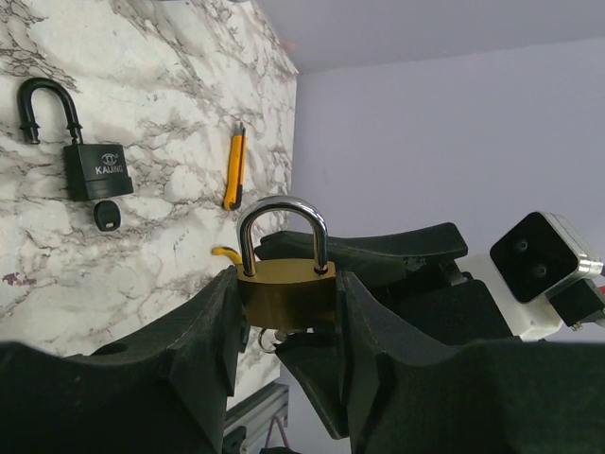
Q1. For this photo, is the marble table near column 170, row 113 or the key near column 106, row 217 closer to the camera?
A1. the key

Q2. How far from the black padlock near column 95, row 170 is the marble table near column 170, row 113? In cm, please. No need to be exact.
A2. 16 cm

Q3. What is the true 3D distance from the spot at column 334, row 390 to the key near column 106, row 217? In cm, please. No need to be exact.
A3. 27 cm

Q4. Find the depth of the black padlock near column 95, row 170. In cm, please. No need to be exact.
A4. 32 cm

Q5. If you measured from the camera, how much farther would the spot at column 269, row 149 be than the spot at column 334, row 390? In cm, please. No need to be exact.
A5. 58 cm

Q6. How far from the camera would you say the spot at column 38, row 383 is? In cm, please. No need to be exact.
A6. 4 cm

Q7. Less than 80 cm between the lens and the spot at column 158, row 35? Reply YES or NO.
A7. YES

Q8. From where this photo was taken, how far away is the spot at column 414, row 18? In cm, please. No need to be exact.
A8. 70 cm

